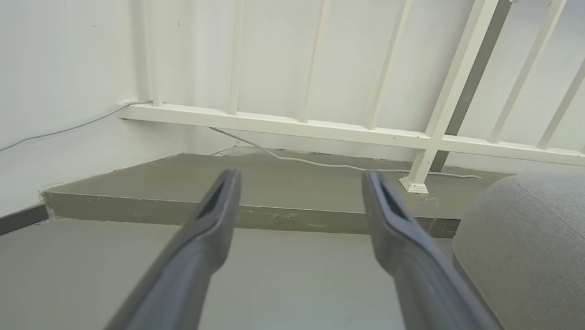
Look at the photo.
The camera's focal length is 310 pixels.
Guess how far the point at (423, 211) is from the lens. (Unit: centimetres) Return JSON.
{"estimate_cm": 86.9}
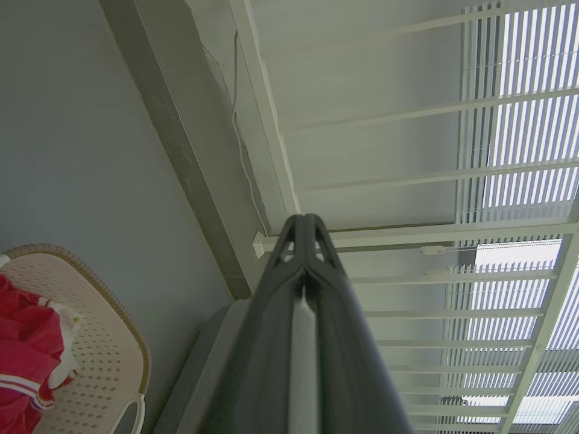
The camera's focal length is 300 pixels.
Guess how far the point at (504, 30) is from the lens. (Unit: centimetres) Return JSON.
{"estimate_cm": 69.6}
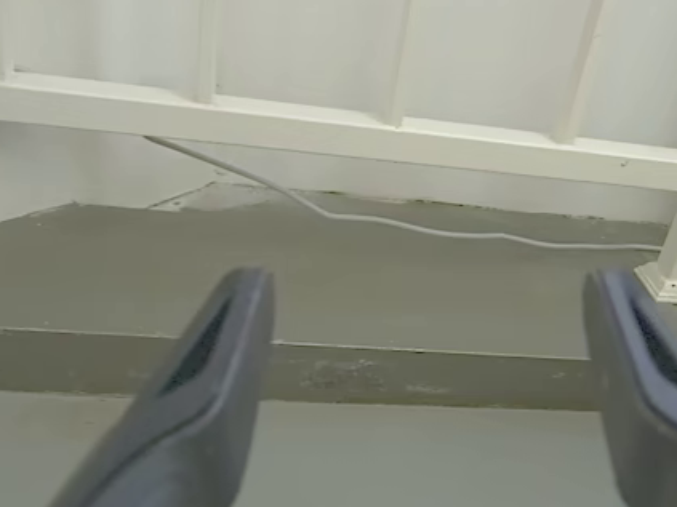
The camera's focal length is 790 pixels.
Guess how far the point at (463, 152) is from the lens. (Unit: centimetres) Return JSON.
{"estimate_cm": 81.5}
